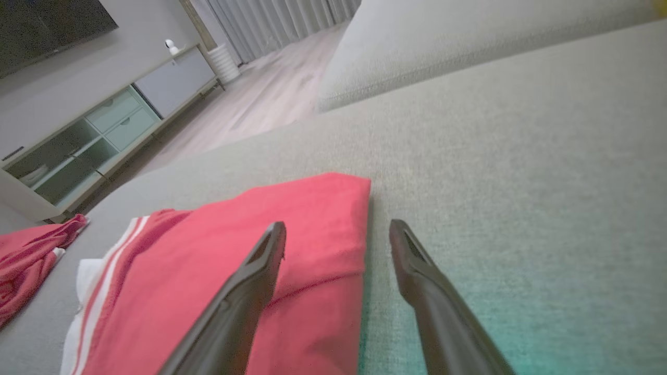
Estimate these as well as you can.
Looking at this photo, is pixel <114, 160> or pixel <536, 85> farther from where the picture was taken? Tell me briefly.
It would be pixel <114, 160>.
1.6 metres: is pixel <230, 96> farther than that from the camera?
Yep
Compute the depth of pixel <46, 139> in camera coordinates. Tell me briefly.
Around 1.40 metres.
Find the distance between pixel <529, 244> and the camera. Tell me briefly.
Around 0.11 metres.
